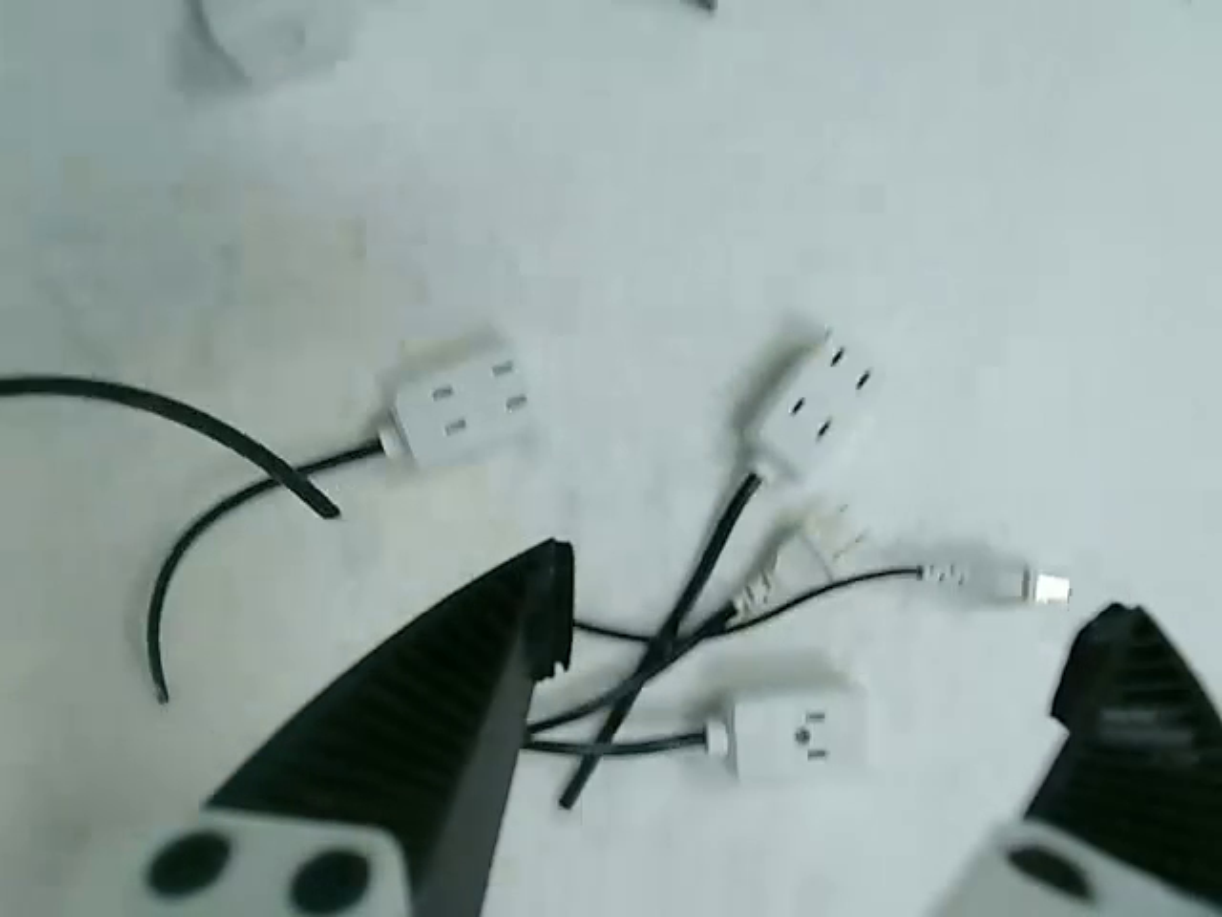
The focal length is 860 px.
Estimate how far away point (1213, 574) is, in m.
0.332
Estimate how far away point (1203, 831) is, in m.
0.077
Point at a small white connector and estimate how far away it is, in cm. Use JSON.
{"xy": [808, 419], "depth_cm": 31.2}
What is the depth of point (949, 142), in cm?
34.3
